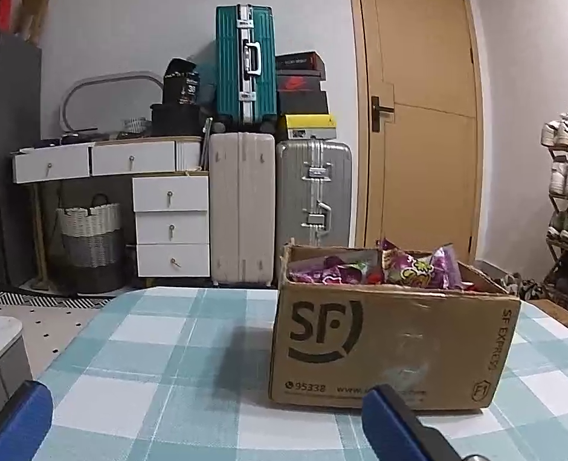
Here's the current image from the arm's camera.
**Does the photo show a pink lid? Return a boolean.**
false

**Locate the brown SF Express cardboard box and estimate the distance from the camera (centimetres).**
(x=390, y=346), 25.2 centimetres

